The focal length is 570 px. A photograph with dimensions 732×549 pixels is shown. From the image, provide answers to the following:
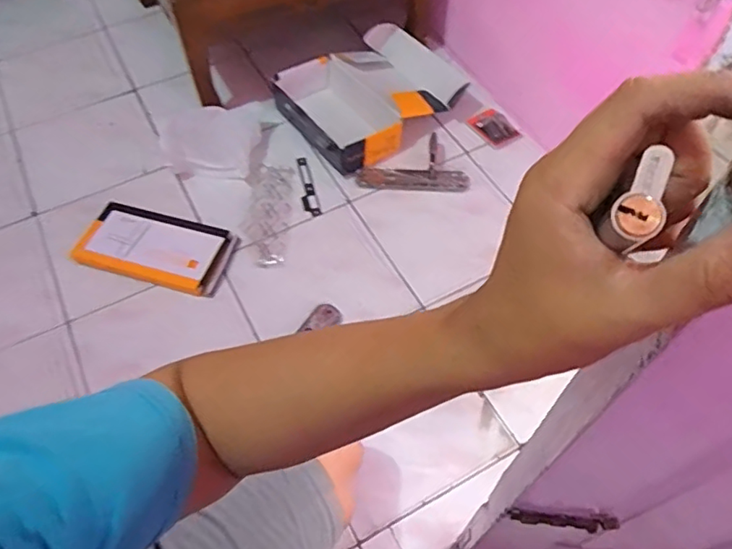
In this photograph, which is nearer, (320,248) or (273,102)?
(320,248)

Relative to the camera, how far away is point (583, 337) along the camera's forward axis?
217 millimetres

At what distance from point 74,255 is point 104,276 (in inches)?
3.32

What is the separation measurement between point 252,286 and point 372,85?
616 mm

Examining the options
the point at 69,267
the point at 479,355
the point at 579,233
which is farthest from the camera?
the point at 69,267

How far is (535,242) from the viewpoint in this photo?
0.215 m

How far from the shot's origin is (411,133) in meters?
1.284

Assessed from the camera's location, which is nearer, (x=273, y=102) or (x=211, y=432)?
(x=211, y=432)

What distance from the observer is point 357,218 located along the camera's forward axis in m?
1.220

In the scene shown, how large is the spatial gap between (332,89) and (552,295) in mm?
1286

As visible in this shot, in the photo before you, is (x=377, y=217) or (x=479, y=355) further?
(x=377, y=217)

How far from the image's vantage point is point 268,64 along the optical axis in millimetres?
1592

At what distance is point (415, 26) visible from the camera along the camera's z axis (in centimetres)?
147.3

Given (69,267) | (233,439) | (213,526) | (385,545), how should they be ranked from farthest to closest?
(69,267)
(385,545)
(213,526)
(233,439)

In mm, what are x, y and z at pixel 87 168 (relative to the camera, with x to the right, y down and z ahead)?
(-676, -258, 1386)

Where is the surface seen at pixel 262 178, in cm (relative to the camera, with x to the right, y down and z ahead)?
(-23.1, -21.5, 127.0)

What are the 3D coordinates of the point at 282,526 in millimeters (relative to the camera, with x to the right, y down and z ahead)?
(-97, 293, 661)

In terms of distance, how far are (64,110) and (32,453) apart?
149.7 cm

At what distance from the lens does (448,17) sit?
1.471 meters

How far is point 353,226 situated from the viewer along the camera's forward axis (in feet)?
3.963

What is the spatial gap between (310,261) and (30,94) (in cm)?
100.9

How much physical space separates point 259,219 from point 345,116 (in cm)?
41.4

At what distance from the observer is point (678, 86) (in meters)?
0.186
